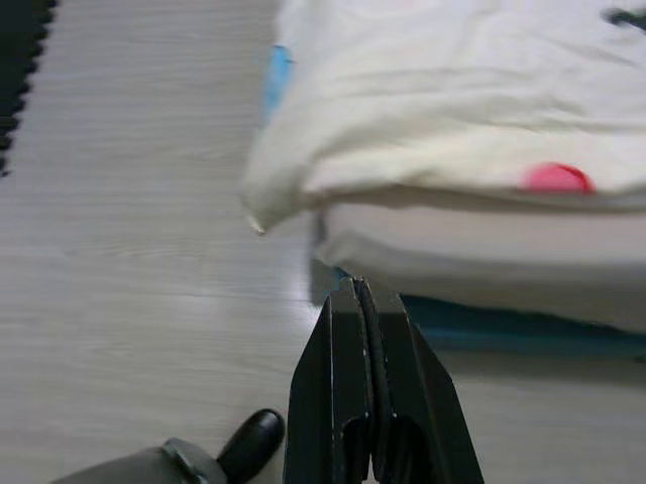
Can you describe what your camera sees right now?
I see a pale floor with soft, off-white fabric items stacked on the right, above something teal. My black gripper reaches in from the bottom, next to a grey object with a rounded black tip. A dark edge with a toothed outline shows in the top left corner.
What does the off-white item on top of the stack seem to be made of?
Soft fabric
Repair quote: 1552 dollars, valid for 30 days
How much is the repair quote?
1552 dollars
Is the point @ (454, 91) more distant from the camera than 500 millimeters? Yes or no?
No
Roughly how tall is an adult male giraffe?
About 5 to 5.5 metres
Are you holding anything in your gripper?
No, my gripper's jaws look closed with nothing between them.
